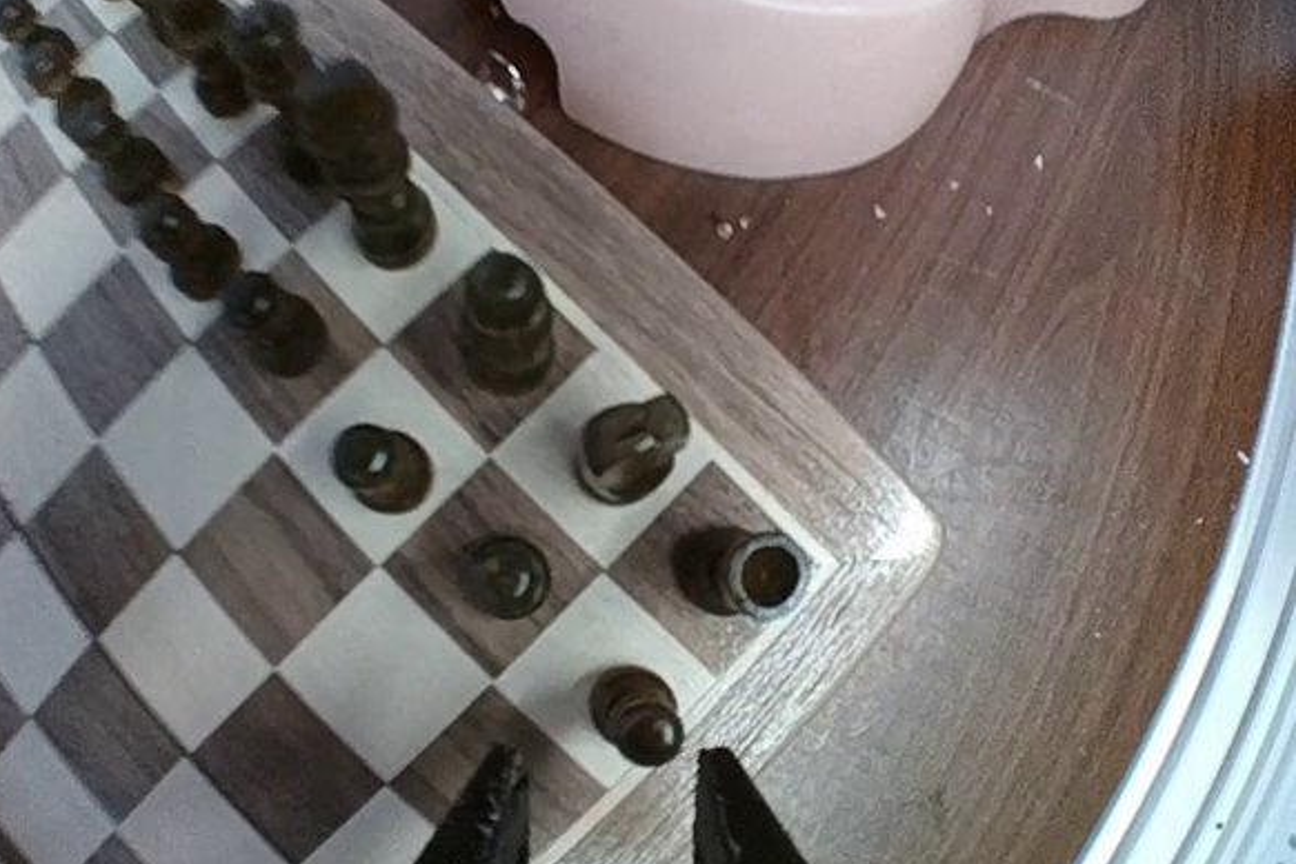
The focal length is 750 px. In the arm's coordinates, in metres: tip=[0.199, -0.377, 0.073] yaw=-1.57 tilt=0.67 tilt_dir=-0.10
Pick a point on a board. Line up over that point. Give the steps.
Board: pixel (192, 676)
Spot straight below the gripper: (601, 745)
Gap right in the picture ≈ -0.080 m
Gap up in the picture ≈ 0.004 m
Picture right, in the arm's axes = (cos(yaw), sin(yaw)) = (cos(-1.57), sin(-1.57)) = (0.001, -1.000)
Picture up, in the arm's axes = (-sin(yaw), cos(yaw)) = (1.000, 0.001)
Move = gap right × picture right + gap up × picture up = -0.080 × (0.001, -1.000) + 0.004 × (1.000, 0.001) = (0.004, 0.080) m
Target = tip + move = (0.199, -0.377) + (0.004, 0.080) = (0.203, -0.297) m
Length of the move = √(0.004² + 0.080²) = 0.080 m
Lined up already (within 0.02 m)? 0.080 ≥ 0.02, so no
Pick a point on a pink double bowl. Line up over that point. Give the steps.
Pink double bowl: pixel (754, 5)
Spot straight below the gripper: (601, 745)
Gap right in the picture ≈ 0.029 m
Gap up in the picture ≈ 0.140 m
Picture right, in the arm's axes = (cos(yaw), sin(yaw)) = (cos(-1.57), sin(-1.57)) = (0.001, -1.000)
Picture up, in the arm's axes = (-sin(yaw), cos(yaw)) = (1.000, 0.001)
Move = gap right × picture right + gap up × picture up = 0.029 × (0.001, -1.000) + 0.140 × (1.000, 0.001) = (0.140, -0.029) m
Target = tip + move = (0.199, -0.377) + (0.140, -0.029) = (0.339, -0.406) m
Length of the move = √(0.140² + (-0.029)²) = 0.143 m
Lined up already (within 0.02 m)? 0.143 ≥ 0.02, so no
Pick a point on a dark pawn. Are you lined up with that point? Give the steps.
Dark pawn: pixel (201, 254)
Spot straight below the gripper: (601, 745)
Gap right in the picture ≈ -0.079 m
Gap up in the picture ≈ 0.085 m
Picture right, in the arm's axes = (cos(yaw), sin(yaw)) = (cos(-1.57), sin(-1.57)) = (0.001, -1.000)
Picture up, in the arm's axes = (-sin(yaw), cos(yaw)) = (1.000, 0.001)
Move = gap right × picture right + gap up × picture up = -0.079 × (0.001, -1.000) + 0.085 × (1.000, 0.001) = (0.085, 0.079) m
Target = tip + move = (0.199, -0.377) + (0.085, 0.079) = (0.284, -0.298) m
Length of the move = √(0.085² + 0.079²) = 0.116 m
Lined up (within 0.02 m)? 0.116 ≥ 0.02, so no
